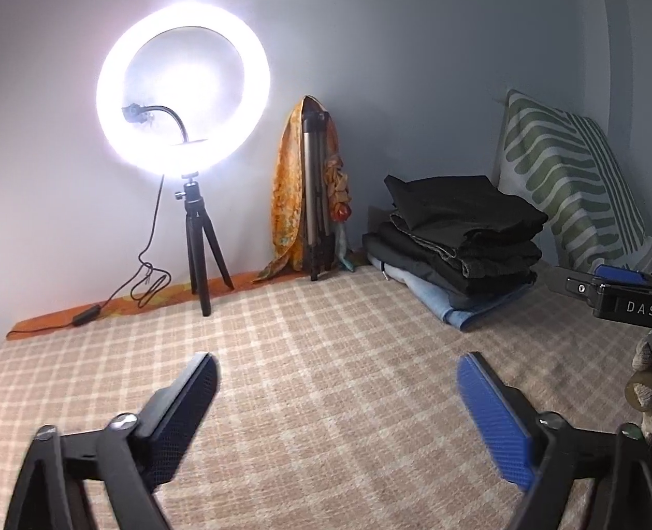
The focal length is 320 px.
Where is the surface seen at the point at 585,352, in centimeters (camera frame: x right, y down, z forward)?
(40.0, 13.7, 35.8)

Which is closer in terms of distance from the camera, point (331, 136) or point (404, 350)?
point (404, 350)

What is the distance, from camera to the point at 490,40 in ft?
1.901

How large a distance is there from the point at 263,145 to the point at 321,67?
0.594ft

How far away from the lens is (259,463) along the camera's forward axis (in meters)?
0.260

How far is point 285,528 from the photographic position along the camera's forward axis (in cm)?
19.8

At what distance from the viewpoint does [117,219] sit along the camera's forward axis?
18.79 inches

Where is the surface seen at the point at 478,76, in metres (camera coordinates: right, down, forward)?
(0.369, -0.463, 0.618)

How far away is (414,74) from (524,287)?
489 millimetres

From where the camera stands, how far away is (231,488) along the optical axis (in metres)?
0.233

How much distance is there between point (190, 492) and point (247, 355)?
206 millimetres

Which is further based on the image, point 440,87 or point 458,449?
point 440,87

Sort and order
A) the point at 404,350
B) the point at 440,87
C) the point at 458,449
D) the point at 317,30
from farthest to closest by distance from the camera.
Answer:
the point at 440,87, the point at 317,30, the point at 404,350, the point at 458,449

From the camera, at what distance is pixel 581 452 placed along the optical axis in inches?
1.89

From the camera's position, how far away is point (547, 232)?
0.645 m

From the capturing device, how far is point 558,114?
68.0 centimetres

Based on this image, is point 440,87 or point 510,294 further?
point 440,87

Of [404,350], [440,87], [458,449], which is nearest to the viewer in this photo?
[458,449]

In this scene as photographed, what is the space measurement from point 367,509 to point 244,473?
119 mm

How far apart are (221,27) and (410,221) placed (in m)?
0.431

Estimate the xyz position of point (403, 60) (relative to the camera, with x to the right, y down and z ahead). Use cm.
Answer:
(15.6, -42.2, 54.5)

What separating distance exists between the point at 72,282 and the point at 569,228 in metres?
1.080

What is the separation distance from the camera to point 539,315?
45.5 cm
